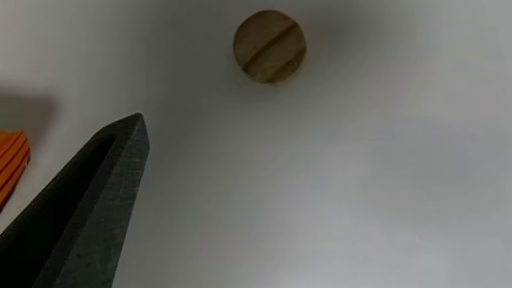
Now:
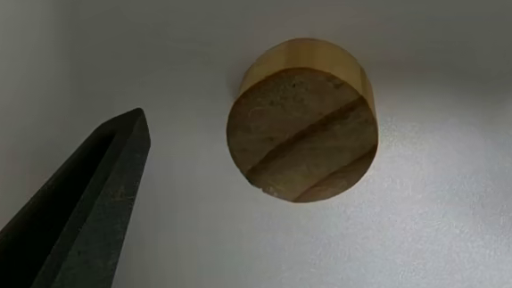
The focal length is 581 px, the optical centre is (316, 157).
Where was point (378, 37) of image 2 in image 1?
[304, 20]
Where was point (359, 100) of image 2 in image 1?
[294, 25]
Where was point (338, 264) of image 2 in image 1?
[295, 158]
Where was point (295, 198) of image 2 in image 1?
[267, 81]
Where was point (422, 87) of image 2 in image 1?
[329, 44]
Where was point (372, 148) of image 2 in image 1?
[303, 50]
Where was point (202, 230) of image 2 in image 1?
[215, 140]
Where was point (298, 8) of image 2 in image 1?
[264, 7]
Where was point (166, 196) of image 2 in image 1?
[194, 119]
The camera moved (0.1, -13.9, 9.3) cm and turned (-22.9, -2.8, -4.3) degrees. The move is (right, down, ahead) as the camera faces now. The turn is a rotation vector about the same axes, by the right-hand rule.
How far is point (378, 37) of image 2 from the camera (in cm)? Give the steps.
Same point in image 1: (304, 20)
Lens distortion: small
Corrected for the turn = (304, 20) rotated by (22.9, 2.8, 4.3) degrees = (356, -267)
Parallax in y = -267 - 37 = -304 px
Pixels from centre = -267 - 157 = -424 px
Depth = (focal length × move down - pixels from centre × move ahead) / parallax = (581 × (-13.9) - (-424) × 9.3) / (-304) = (-8075.9 - (-3943.2)) / (-304) = -4132.7 / (-304) = 13.6 cm
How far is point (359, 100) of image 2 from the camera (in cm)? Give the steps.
Same point in image 1: (294, 25)
Lens distortion: small
Corrected for the turn = (294, 25) rotated by (22.9, 2.8, 4.3) degrees = (343, -261)
Parallax in y = -261 - 100 = -361 px
Pixels from centre = -261 - 157 = -418 px
Depth = (focal length × move down - pixels from centre × move ahead) / parallax = (581 × (-13.9) - (-418) × 9.3) / (-361) = (-8075.9 - (-3887.4)) / (-361) = -4188.5 / (-361) = 11.6 cm
